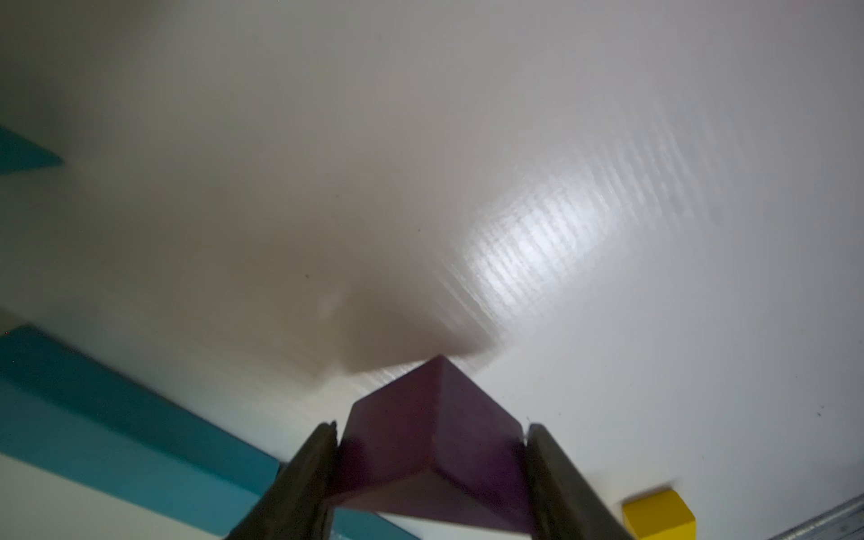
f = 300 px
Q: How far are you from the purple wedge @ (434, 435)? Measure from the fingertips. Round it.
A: approx. 0.03 metres
